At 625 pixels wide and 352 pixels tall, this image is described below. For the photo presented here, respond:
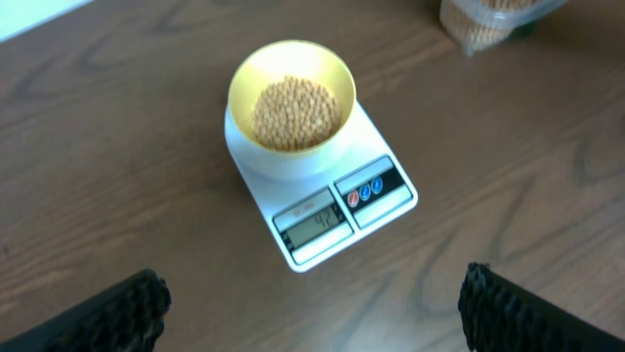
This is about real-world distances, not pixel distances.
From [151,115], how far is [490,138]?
40.7 cm

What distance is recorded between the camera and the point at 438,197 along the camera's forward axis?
1.135ft

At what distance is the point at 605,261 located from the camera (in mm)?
319

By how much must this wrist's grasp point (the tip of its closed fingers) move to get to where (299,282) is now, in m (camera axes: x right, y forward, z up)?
(-0.015, 0.228, -0.074)

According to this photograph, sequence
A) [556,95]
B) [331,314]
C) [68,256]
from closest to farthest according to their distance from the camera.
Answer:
[331,314]
[68,256]
[556,95]

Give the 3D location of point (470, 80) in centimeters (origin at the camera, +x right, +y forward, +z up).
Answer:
(19.2, 39.1, 11.8)

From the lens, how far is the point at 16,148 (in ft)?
1.25

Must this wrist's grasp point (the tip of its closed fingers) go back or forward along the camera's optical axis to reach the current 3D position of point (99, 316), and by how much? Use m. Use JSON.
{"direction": "back", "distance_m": 0.027}

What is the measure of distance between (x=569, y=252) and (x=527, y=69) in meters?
0.22

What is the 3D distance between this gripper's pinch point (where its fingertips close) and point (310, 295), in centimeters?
24.0

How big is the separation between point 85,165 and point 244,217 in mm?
205

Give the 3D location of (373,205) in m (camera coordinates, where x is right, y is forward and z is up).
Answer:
(0.061, 0.330, -0.031)

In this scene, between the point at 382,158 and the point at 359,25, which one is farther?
the point at 359,25

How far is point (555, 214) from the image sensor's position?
0.34 meters

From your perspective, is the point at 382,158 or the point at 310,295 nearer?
the point at 310,295

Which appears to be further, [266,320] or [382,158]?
[382,158]

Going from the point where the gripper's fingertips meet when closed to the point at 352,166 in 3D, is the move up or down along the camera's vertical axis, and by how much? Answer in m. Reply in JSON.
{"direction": "up", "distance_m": 0.044}

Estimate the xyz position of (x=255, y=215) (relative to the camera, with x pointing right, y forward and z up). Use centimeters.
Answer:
(-6.5, 34.6, -4.3)

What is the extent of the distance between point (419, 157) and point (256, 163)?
0.18 meters

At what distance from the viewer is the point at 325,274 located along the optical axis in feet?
1.06

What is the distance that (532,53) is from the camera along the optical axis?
1.315 feet

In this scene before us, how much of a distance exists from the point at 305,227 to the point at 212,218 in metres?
0.10

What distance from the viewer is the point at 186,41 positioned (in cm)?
42.4

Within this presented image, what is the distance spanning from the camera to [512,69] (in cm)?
39.4

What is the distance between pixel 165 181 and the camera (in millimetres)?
362

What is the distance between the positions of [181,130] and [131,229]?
126 mm

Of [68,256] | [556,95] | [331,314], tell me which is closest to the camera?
[331,314]
